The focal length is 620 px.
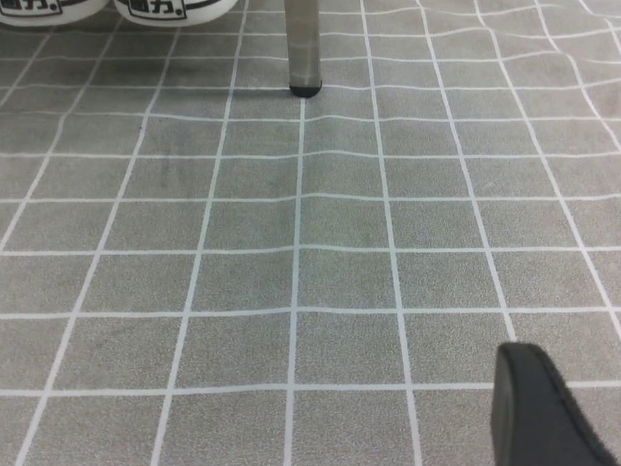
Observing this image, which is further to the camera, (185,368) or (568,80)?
(568,80)

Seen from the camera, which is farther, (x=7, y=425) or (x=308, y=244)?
(x=308, y=244)

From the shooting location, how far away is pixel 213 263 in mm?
302

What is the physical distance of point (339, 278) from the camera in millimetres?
294

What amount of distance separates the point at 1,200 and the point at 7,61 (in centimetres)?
16.3

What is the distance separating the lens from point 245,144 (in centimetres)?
37.3

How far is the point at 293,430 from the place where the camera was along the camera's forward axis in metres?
0.237

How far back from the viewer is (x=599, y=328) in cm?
27.0

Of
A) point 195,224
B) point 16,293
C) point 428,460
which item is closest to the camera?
point 428,460

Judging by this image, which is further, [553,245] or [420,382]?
[553,245]

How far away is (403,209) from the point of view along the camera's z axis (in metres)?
0.328

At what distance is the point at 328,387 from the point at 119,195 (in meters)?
0.164

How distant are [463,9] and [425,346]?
0.337 m

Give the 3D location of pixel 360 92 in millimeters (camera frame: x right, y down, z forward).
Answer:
(34, -94, 414)

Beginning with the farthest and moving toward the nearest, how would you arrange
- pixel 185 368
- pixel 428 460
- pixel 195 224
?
pixel 195 224, pixel 185 368, pixel 428 460

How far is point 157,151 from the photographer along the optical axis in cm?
36.8

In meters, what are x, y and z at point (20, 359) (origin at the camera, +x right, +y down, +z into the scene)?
(-0.121, 0.053, 0.262)

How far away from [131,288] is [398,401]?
0.133m

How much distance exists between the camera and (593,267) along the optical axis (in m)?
0.297

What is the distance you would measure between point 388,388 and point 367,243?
0.277ft

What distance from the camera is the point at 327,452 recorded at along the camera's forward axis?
0.231 m

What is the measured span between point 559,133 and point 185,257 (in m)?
0.237

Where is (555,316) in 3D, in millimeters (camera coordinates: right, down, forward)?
(111, 38, 276)
